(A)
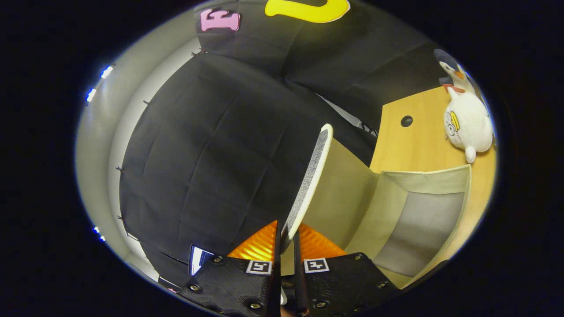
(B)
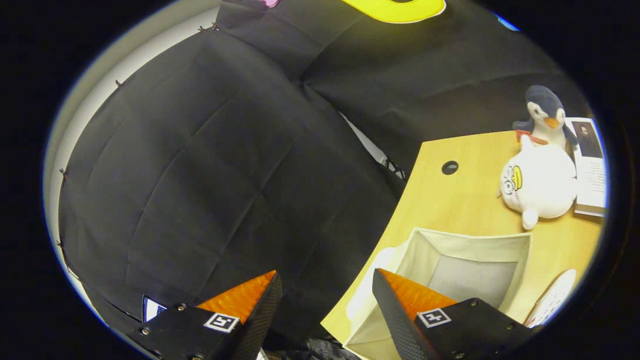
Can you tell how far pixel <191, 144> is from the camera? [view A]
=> 732mm from the camera.
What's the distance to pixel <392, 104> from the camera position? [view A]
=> I'd say 498mm.
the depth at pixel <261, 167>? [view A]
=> It's about 805mm away.
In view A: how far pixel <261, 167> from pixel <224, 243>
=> ~636mm
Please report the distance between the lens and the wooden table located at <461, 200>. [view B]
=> Around 398mm.
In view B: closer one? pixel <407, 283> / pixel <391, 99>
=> Pixel <407, 283> is in front.
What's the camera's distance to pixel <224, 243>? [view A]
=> Its depth is about 756mm.
